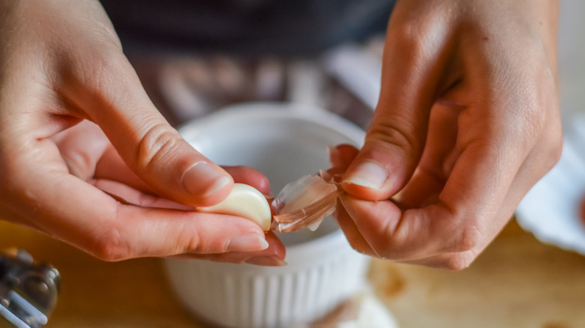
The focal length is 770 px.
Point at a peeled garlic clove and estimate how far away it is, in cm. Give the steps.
Location: (244, 205)
Endpoints: (197, 207), (270, 211)
Apparent size = √((270 − 197)² + (211 − 207)²) = 73 px
Actual size ≈ 2.6 cm
Depth = focal length × actual size ÷ apparent size = 770 × 2.6 ÷ 73 = 27.4 cm
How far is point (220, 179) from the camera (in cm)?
25.2
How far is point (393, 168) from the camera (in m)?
0.272
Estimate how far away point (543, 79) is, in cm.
27.0
